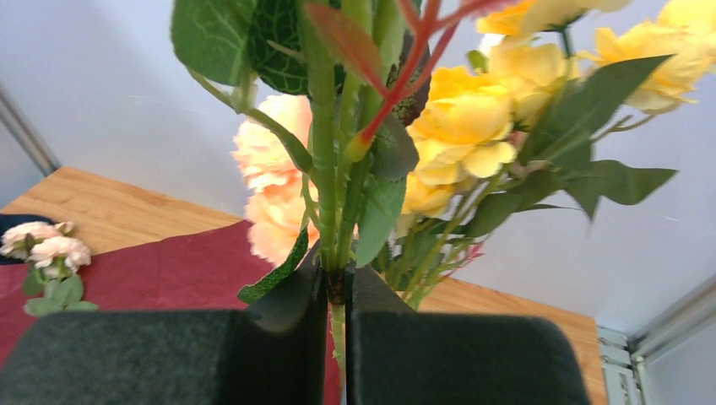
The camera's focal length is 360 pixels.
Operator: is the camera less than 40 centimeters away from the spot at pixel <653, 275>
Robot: no
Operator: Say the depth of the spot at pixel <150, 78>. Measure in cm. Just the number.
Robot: 54.4
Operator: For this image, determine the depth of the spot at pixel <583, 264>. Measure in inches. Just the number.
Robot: 20.5
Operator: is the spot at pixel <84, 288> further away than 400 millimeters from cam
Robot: yes
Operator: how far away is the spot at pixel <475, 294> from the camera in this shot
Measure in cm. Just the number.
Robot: 61.3
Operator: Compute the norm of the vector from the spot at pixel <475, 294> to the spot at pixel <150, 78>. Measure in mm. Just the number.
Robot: 621
